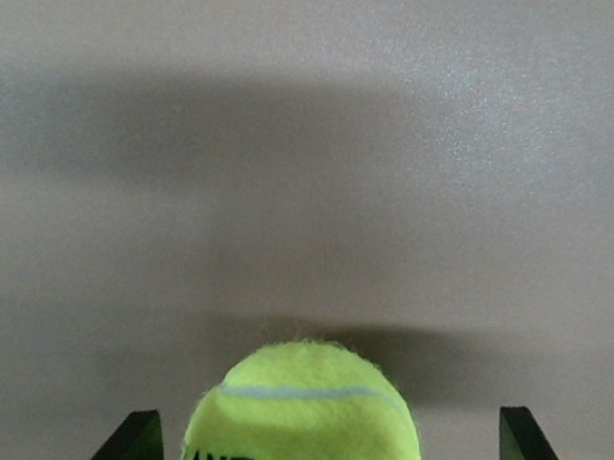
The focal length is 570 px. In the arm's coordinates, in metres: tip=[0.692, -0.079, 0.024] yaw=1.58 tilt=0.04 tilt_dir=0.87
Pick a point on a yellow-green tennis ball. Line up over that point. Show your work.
Yellow-green tennis ball: pixel (299, 454)
Where the gripper would land: (330, 419)
Error right in the image ≈ -0.007 m
Error up in the image ≈ 0.007 m (measured in the arm's xy plane; from this camera angle, the point appears below the landing spot)
Image right, in the arm's axes = (cos(yaw), sin(yaw)) = (cos(1.58), sin(1.58)) = (-0.009, 1.000)
Image up, in the arm's axes = (-sin(yaw), cos(yaw)) = (-1.000, -0.009)
Move = error right × image right + error up × image up = -0.007 × (-0.009, 1.000) + 0.007 × (-1.000, -0.009) = (-0.007, -0.007) m
Target = tip + move = (0.692, -0.079) + (-0.007, -0.007) = (0.685, -0.086) m
Distance to move = √((-0.007)² + (-0.007)²) = 0.010 m
Already lined up (within 0.02 m)? 0.010 < 0.02, so yes
